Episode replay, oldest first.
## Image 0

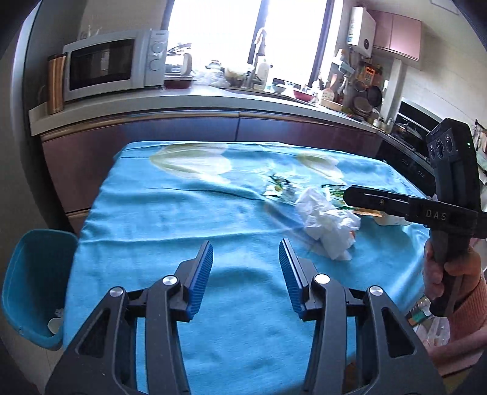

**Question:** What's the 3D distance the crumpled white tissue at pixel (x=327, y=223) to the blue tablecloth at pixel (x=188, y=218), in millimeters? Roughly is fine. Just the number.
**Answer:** 170

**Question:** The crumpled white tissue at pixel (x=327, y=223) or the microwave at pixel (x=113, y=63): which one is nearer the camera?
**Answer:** crumpled white tissue

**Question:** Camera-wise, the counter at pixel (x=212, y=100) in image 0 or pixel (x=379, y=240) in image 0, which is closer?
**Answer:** pixel (x=379, y=240) in image 0

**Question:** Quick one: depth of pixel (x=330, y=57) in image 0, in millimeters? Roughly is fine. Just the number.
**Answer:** 1255

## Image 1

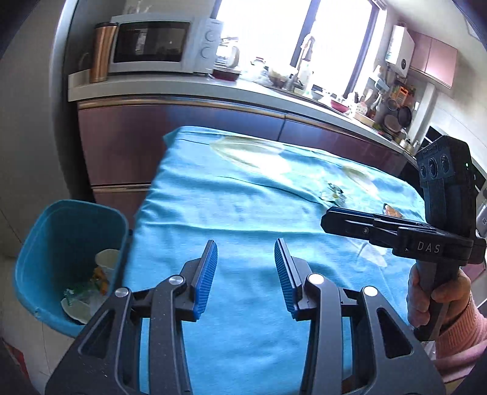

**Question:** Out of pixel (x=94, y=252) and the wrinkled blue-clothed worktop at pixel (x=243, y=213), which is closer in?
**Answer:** wrinkled blue-clothed worktop at pixel (x=243, y=213)

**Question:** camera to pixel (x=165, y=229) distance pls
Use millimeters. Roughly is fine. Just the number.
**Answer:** 175

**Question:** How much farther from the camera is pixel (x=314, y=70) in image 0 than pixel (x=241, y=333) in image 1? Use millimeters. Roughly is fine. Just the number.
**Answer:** 1291

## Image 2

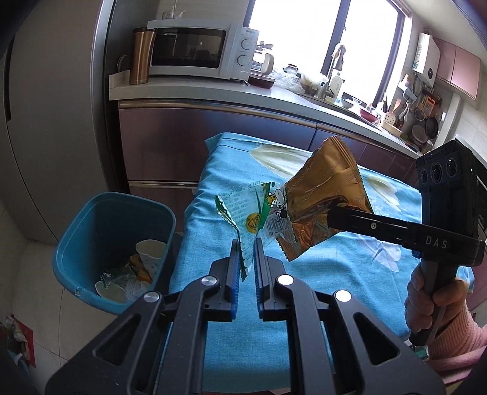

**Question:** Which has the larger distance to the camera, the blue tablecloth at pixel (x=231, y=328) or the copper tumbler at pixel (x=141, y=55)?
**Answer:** copper tumbler

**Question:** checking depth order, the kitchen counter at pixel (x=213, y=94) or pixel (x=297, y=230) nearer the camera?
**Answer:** pixel (x=297, y=230)

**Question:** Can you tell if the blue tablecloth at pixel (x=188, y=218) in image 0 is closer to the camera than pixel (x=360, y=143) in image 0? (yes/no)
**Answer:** Yes.

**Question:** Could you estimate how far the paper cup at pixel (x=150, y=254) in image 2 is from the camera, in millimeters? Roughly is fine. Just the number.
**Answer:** 329

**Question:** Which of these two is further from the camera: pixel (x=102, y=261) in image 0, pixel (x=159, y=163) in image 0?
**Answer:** pixel (x=159, y=163) in image 0

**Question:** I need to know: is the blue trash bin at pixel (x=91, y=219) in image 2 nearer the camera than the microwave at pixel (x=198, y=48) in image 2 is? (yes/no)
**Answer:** Yes.

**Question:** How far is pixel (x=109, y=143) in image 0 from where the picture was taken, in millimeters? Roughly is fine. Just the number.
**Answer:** 449

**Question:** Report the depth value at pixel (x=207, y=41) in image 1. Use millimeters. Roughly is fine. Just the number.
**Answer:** 513

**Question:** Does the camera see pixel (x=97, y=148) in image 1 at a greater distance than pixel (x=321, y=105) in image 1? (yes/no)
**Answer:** No.

